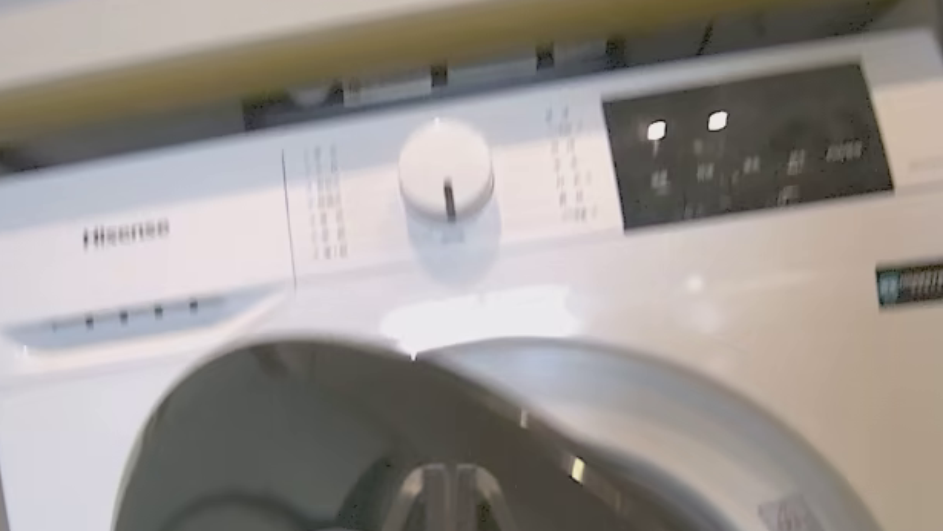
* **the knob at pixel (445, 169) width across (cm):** 5.2
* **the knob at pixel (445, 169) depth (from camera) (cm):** 40.7
